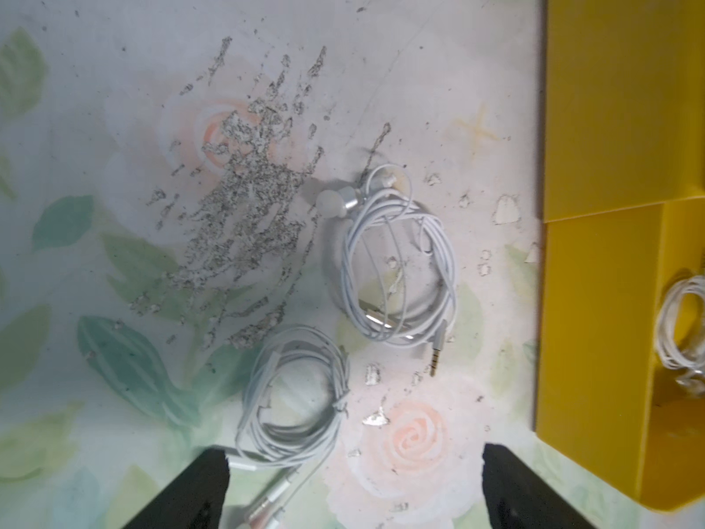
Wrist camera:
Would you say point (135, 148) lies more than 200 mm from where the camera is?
No.
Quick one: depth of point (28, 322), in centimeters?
Around 11.9 cm.
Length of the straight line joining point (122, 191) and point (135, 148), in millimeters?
Around 18 mm.
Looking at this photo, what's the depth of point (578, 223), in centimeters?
Around 16.8 cm.
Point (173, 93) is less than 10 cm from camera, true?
No.
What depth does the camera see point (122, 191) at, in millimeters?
Around 130 mm.
